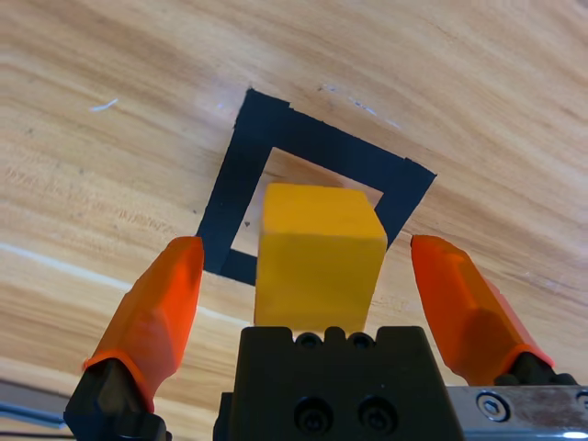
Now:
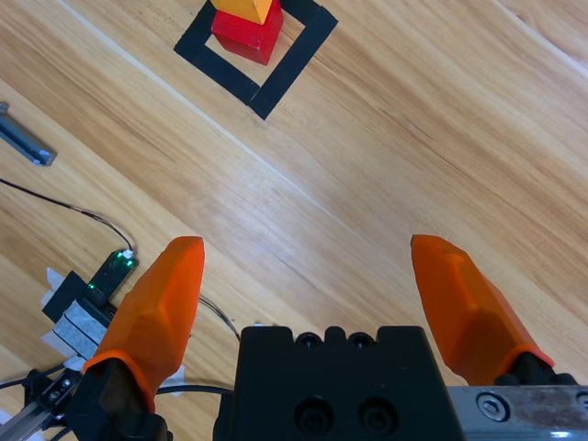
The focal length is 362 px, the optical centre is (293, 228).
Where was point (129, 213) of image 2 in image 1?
[196, 429]
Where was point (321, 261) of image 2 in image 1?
hidden
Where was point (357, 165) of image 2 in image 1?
hidden
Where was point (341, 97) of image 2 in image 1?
hidden
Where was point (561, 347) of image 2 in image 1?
out of view
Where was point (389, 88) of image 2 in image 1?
[517, 246]
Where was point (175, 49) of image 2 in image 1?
hidden
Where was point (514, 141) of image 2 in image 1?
out of view
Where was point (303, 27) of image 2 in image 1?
[380, 194]
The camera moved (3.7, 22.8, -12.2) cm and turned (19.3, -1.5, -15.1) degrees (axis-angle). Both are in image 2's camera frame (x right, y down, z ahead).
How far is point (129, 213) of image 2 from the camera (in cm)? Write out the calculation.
Same point in image 1: (196, 429)
Lens distortion: small
Corrected for the turn = (196, 429) rotated by (-19.3, 1.5, 15.1) degrees = (98, 583)
Parallax in y = 583 − 213 = 370 px
Pixels from centre = 583 − 228 = 355 px
Depth = (focal length × move down − pixels from centre × move ahead) / parallax = (362 × 22.8 − 355 × (-12.2)) / 370 = (8253.6 − (-4331)) / 370 = 12584.6 / 370 = 34.0 cm
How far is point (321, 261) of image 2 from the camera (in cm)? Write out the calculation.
Same point in image 1: hidden, so can't triangulate
Depth by eye ≈ 32.9 cm
